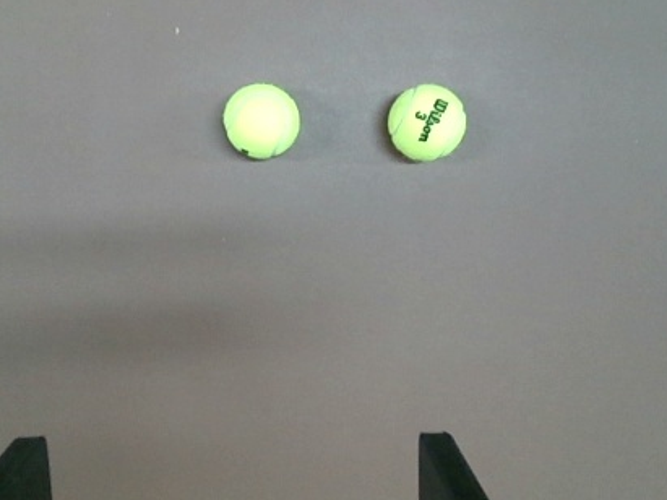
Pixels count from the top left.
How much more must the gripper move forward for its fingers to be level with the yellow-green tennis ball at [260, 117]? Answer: roughly 38.4 cm
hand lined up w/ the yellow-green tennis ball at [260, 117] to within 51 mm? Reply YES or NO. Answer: NO
